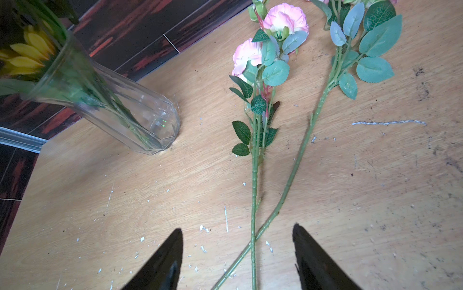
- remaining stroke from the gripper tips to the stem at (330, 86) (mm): 160
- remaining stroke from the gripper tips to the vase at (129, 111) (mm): 190
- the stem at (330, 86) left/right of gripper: right
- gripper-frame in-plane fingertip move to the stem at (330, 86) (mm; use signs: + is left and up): -124, 56
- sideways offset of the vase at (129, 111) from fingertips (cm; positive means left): 17.1
